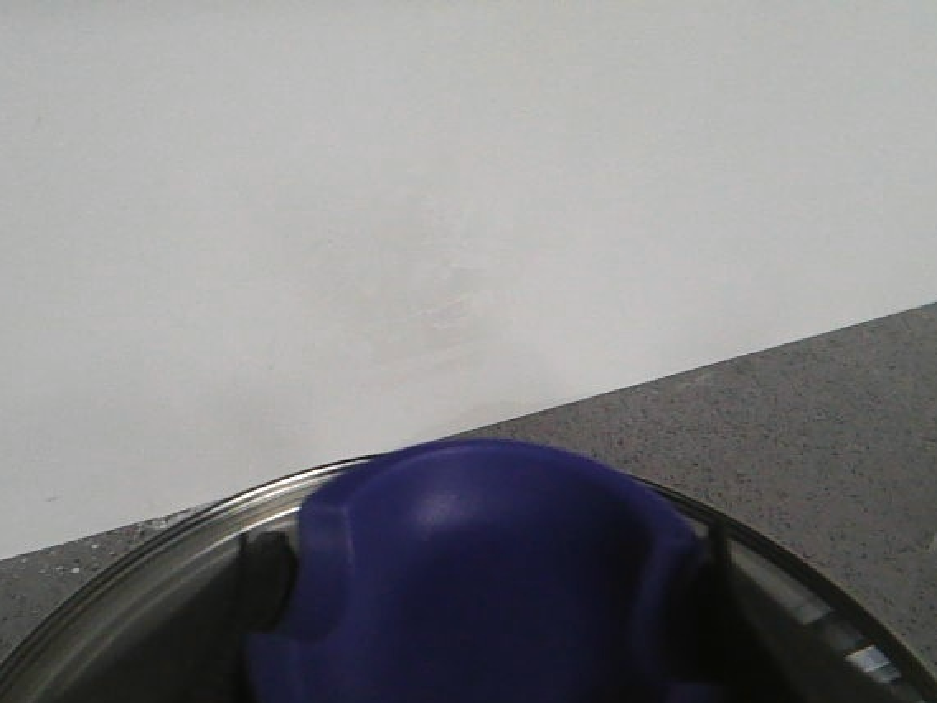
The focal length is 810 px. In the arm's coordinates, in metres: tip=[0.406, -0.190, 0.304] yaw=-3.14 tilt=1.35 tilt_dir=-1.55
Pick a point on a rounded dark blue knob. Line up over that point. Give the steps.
Rounded dark blue knob: at (479, 619)
Where the gripper would land: (484, 594)
Gap right in the image ≈ -0.001 m
Gap up in the image ≈ -0.004 m
Image right, in the arm's axes = (cos(yaw), sin(yaw)) = (cos(-3.14), sin(-3.14)) = (-1.000, -0.002)
Image up, in the arm's axes = (-sin(yaw), cos(yaw)) = (0.002, -1.000)
Move = gap right × image right + gap up × image up = -0.001 × (-1.000, -0.002) + (-0.004) × (0.002, -1.000) = (0.001, 0.004) m
New position = tip + move = (0.406, -0.190) + (0.001, 0.004) = (0.407, -0.186) m
Length of the move = √(0.001² + 0.004²) = 0.004 m
Lined up already (within 0.02 m)? 0.004 < 0.02, so yes
